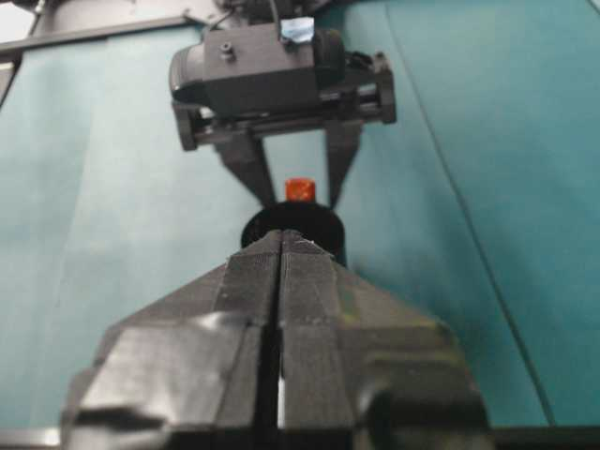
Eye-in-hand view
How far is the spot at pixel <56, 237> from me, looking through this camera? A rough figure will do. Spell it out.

fifty-one centimetres

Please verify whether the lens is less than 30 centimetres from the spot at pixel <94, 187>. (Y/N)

N

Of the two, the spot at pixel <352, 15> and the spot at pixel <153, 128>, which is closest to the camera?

the spot at pixel <153, 128>

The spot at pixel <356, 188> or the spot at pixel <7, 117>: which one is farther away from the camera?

the spot at pixel <7, 117>

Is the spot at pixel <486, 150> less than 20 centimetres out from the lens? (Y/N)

N

